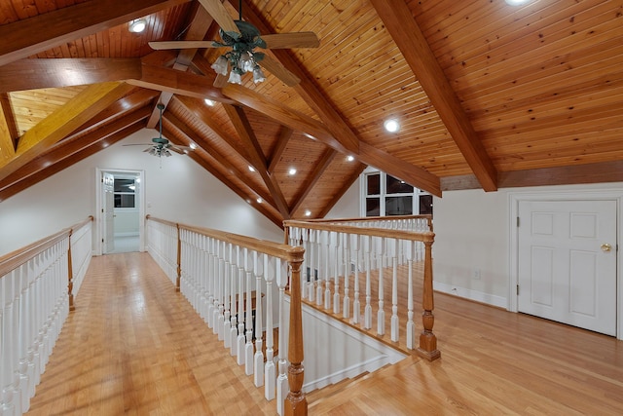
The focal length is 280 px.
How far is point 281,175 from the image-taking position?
267 inches

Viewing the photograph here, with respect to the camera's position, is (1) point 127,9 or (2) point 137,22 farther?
(2) point 137,22

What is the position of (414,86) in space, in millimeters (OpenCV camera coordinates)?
(1068, -1266, 2955)

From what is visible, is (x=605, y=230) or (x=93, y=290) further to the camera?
(x=93, y=290)

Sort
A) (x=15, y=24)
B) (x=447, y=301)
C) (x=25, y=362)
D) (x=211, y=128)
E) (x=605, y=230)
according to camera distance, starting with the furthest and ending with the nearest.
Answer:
(x=211, y=128), (x=447, y=301), (x=605, y=230), (x=15, y=24), (x=25, y=362)

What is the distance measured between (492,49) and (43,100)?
17.2 ft

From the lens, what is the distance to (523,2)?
6.42 feet

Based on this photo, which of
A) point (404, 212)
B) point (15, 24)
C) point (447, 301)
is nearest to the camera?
point (15, 24)

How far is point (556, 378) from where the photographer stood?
203 cm

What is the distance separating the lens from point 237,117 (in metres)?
5.25

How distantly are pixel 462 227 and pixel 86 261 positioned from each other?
20.6 ft

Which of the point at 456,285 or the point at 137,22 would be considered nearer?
the point at 137,22

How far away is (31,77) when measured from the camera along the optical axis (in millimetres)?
2605

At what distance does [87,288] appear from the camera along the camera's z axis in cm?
413

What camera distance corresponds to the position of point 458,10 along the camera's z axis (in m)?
2.20

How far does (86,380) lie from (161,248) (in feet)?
11.7

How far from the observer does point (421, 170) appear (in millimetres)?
4207

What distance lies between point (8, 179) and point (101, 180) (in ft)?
7.14

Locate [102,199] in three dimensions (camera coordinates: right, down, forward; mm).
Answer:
(-5274, -221, 7176)

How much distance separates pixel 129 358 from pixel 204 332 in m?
0.59

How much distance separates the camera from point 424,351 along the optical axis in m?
2.26

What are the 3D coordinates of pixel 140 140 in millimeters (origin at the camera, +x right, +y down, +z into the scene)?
(-4594, -1806, 7641)

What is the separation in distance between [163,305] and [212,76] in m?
3.37
